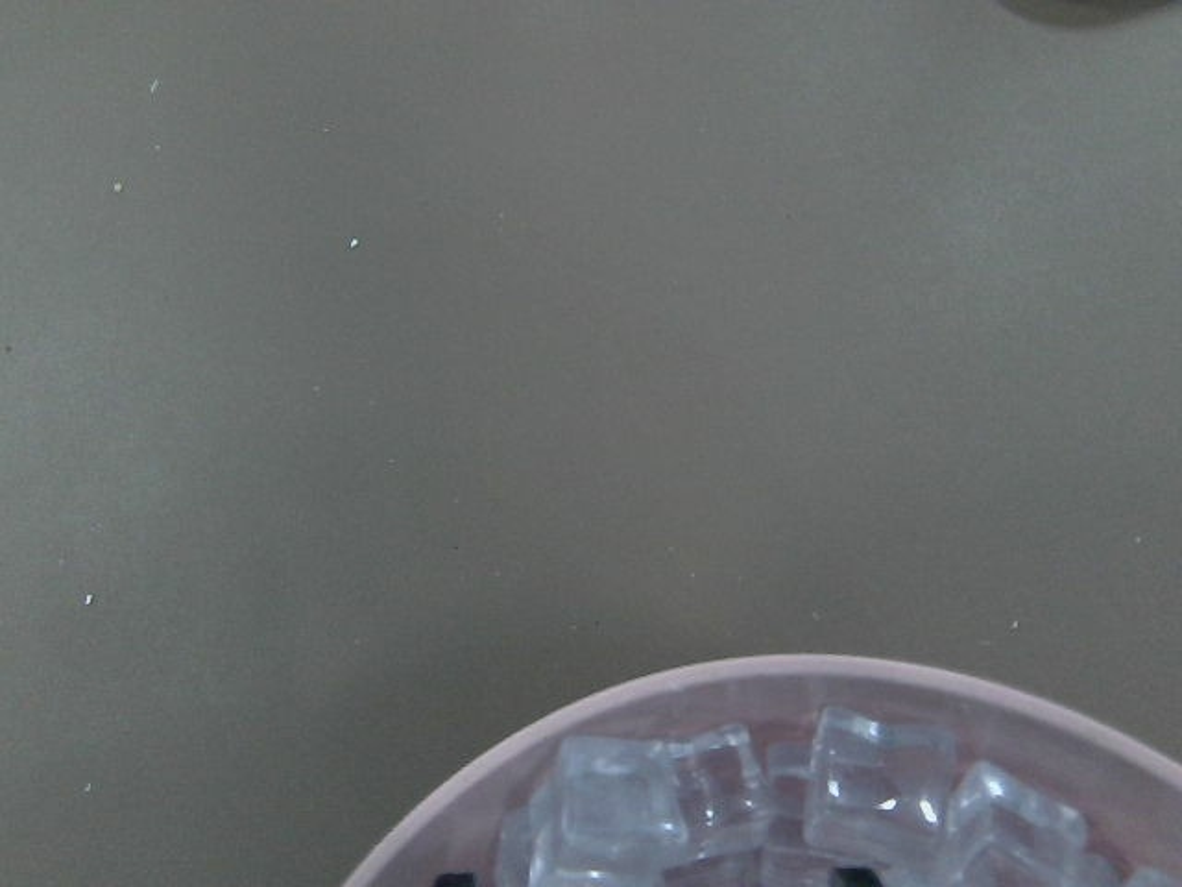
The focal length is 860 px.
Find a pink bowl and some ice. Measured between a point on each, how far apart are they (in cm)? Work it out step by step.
Pink bowl: pixel (1090, 765), depth ≈ 18.4 cm
Ice: pixel (883, 777), depth ≈ 18.0 cm
Gap in the image plane ≈ 4.6 cm
Depth gap = 18.4 - 18.0 = 0.4 cm
Distance = √(gap in the image plane² + depth gap²) = √(4.6² + 0.4²) = 4.6 cm
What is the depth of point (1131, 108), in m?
0.286
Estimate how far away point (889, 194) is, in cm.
29.0
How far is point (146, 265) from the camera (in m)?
0.340
